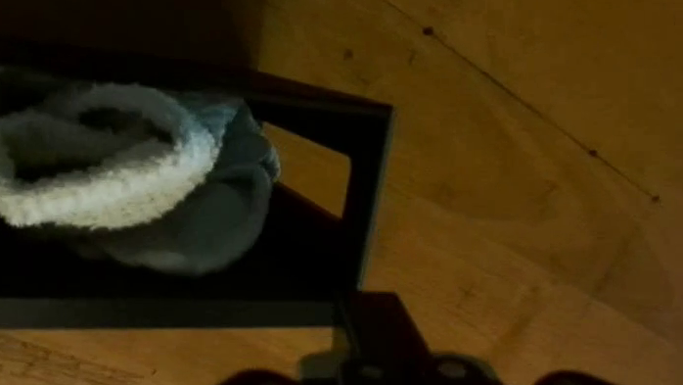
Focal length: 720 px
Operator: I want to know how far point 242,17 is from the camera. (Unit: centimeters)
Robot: 34.5 cm
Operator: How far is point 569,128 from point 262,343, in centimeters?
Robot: 22.1 cm
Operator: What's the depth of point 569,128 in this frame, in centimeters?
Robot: 45.3 cm
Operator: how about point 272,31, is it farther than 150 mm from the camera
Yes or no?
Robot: yes
